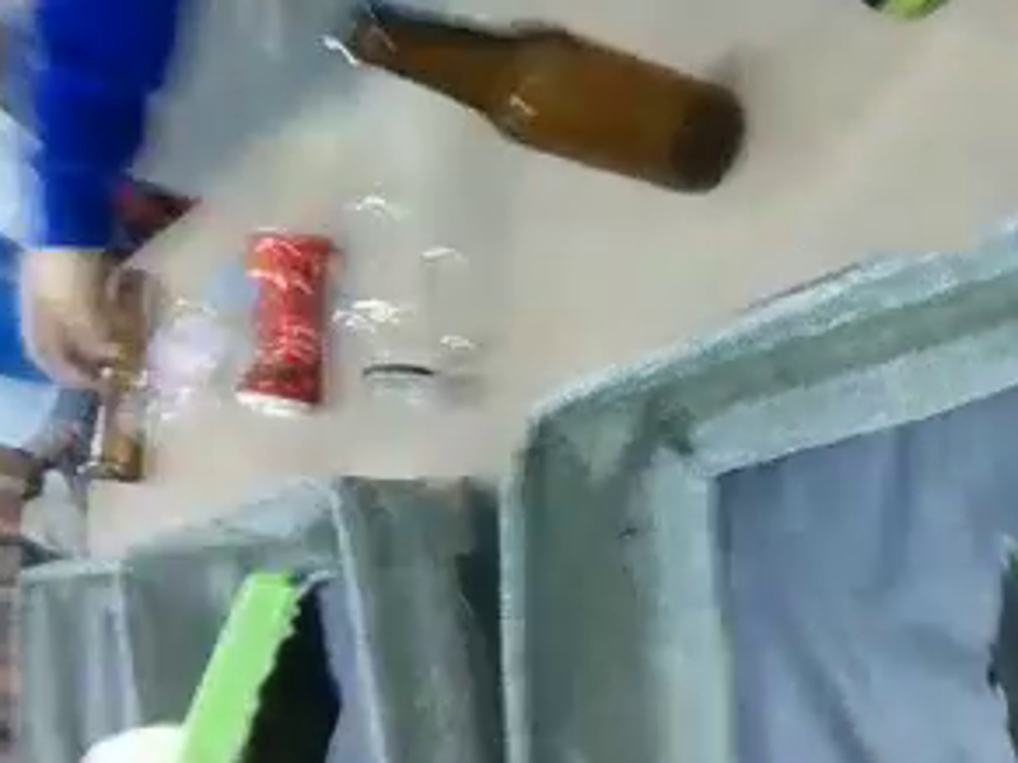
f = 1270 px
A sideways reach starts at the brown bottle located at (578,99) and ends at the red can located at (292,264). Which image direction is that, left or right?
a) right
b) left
b
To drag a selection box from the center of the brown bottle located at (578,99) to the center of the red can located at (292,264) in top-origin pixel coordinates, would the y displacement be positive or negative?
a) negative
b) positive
b
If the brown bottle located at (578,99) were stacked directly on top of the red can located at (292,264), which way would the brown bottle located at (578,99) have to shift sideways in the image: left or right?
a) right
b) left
b
